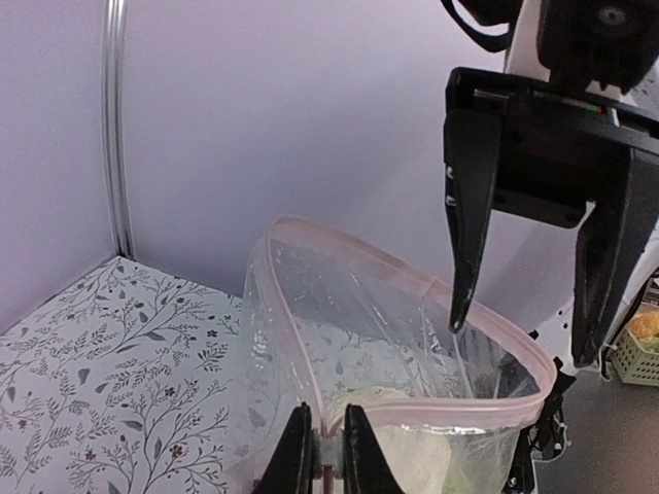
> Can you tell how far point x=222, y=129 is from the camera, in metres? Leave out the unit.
0.546
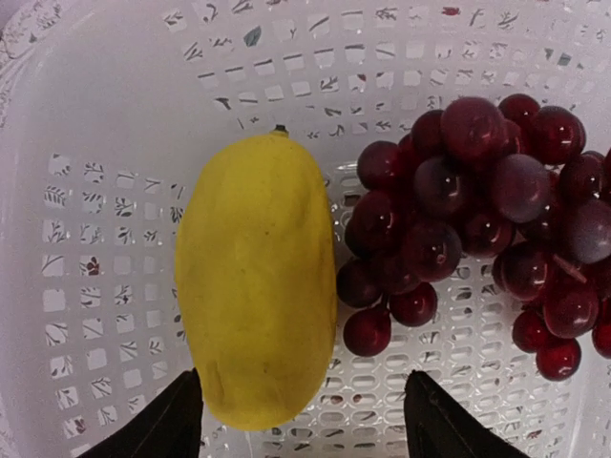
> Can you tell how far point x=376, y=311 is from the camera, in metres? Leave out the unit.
0.126
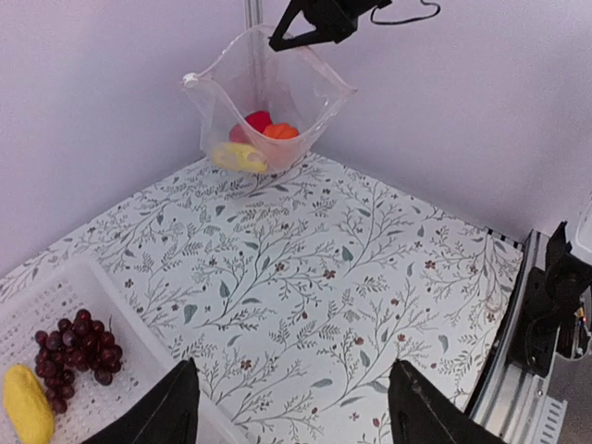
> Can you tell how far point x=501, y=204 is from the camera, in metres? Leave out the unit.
0.533
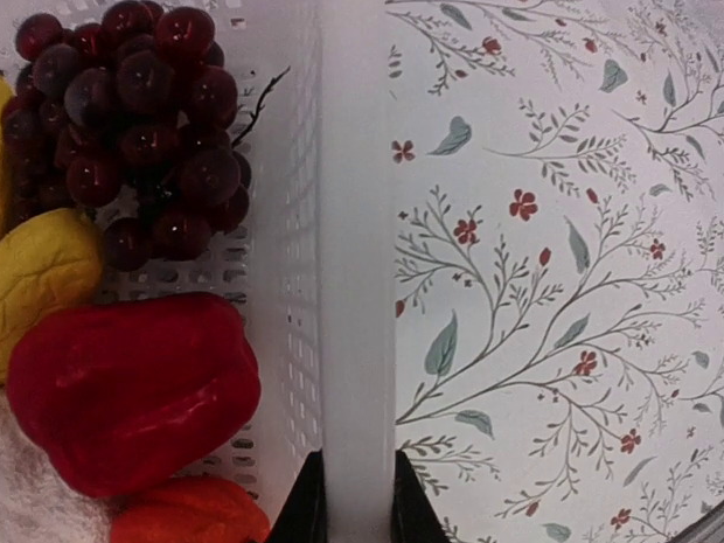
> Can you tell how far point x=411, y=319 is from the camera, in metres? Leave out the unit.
0.184
